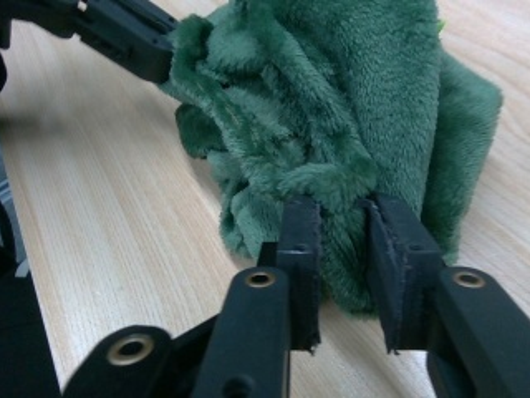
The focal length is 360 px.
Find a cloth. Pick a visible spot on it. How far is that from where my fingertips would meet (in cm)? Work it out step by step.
Where the fingertips would meet: pixel (339, 219), depth ≈ 11.2 cm
Cloth: pixel (333, 100), depth ≈ 12.6 cm
Ahead = object depth − fingertip depth = 12.6 − 11.2 = 1.4 cm
Right of the fingertips ≈ -0.1 cm
Down from the fingertips ≈ -4.1 cm
Total distance = √(ahead² + right² + down²) = √(1.4² + (-0.1)² + (-4.1)²) = 4.3 cm
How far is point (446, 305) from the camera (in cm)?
6.5
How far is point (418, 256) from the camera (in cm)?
7.3
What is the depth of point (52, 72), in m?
0.28
